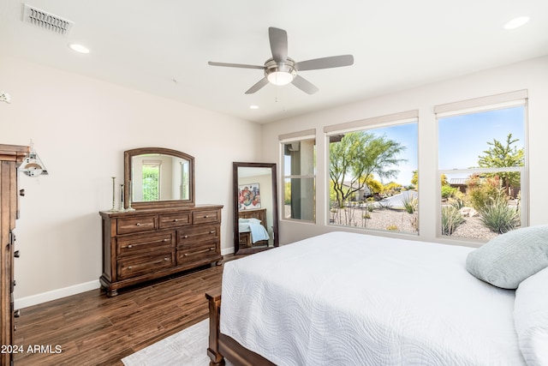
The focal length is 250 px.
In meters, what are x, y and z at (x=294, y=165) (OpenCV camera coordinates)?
(0.41, -0.33, 4.84)

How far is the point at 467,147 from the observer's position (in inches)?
122

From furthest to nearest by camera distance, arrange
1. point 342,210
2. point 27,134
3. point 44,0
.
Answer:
point 342,210
point 27,134
point 44,0

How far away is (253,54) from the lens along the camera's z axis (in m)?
2.46

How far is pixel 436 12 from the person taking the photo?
1896 millimetres

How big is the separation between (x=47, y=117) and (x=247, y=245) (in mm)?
3378

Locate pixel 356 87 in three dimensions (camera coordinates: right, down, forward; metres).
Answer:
(1.10, -1.28, 3.30)

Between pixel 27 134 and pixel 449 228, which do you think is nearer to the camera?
pixel 27 134

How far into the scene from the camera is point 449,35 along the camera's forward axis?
2176 mm

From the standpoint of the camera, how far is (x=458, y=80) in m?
3.01

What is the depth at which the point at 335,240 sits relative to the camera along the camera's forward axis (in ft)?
7.77

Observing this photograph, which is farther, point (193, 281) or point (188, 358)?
point (193, 281)

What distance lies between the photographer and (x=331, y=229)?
4.17 metres

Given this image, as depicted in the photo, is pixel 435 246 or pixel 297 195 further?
pixel 297 195

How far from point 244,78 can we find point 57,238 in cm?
285

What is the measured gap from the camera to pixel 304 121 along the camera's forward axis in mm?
4574

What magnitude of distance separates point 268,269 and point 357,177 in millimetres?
2970

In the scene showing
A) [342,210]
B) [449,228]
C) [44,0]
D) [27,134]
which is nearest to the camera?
[44,0]

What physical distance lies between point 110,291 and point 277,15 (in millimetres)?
3268

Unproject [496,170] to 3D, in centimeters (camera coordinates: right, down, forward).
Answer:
(260, -15, 290)

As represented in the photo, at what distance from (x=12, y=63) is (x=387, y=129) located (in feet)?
15.0

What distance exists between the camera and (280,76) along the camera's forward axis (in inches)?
82.9

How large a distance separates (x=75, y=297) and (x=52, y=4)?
287cm
